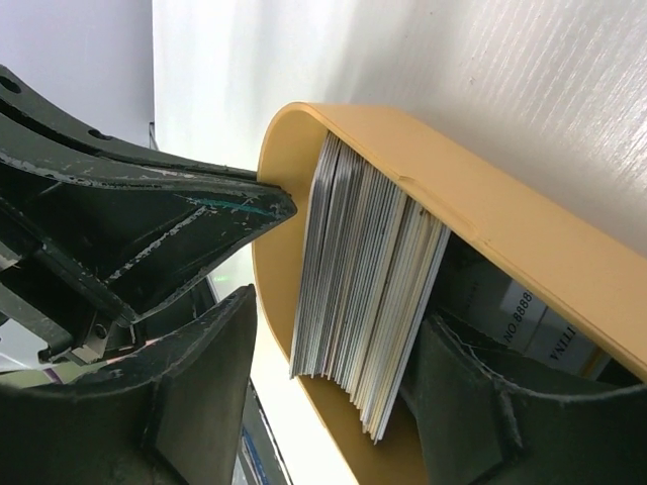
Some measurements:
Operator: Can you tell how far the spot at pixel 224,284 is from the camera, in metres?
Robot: approximately 0.420 metres
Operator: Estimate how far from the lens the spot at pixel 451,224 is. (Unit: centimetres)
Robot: approximately 9.1 centimetres
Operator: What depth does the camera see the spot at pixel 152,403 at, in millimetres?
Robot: approximately 64 millimetres
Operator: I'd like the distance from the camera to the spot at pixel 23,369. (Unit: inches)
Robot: approximately 15.2 inches
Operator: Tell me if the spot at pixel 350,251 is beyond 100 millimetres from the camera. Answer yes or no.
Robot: yes
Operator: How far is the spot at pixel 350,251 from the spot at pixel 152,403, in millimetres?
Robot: approximately 80 millimetres
